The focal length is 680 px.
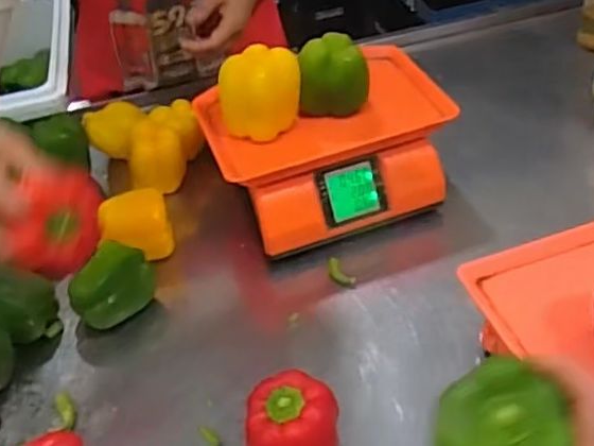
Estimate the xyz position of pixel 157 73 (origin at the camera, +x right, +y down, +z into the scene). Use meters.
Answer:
(-0.209, -0.224, 1.031)

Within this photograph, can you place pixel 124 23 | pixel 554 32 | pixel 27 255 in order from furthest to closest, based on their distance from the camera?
pixel 554 32
pixel 124 23
pixel 27 255

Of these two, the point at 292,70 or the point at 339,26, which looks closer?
the point at 292,70

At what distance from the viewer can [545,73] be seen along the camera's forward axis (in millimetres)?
1085

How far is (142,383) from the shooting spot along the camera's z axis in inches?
27.51

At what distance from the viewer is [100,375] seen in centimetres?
71.5

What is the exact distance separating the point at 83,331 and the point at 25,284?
8.4cm

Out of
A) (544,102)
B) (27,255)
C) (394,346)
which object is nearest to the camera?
(27,255)

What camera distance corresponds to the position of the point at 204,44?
35.62 inches

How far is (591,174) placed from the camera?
3.082ft

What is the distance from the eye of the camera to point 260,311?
2.693 ft

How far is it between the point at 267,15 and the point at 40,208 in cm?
60.2

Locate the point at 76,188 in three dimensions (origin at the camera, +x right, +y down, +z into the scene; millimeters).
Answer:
(-196, -31, 615)

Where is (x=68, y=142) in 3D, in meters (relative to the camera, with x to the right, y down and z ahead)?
(-0.295, -0.104, 0.890)

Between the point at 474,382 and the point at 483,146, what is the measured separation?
0.663 metres

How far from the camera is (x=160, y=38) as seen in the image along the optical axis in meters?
0.960

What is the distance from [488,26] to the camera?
1231 mm

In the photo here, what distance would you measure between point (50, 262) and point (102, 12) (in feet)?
1.608

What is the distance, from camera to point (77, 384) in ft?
2.308

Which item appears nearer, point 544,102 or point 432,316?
point 432,316

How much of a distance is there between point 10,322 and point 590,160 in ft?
2.530

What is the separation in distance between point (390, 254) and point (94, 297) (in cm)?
34.4

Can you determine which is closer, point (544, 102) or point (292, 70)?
point (292, 70)
